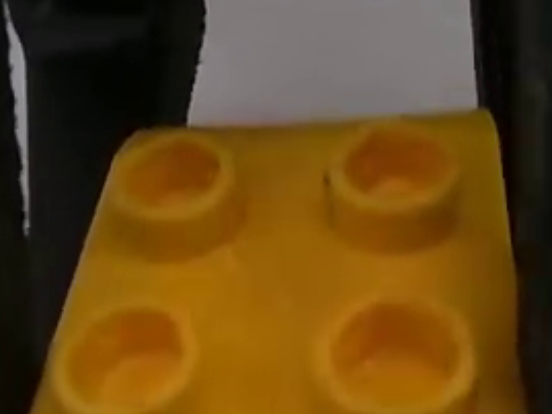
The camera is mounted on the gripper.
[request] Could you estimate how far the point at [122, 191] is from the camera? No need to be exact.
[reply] 7 centimetres
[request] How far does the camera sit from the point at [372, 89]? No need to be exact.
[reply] 17 centimetres
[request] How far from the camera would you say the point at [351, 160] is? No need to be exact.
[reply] 6 centimetres
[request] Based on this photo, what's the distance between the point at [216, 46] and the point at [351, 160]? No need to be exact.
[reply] 13 centimetres
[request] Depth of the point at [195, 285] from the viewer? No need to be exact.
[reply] 6 centimetres
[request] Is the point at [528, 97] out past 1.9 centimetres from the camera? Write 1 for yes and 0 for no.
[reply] 1
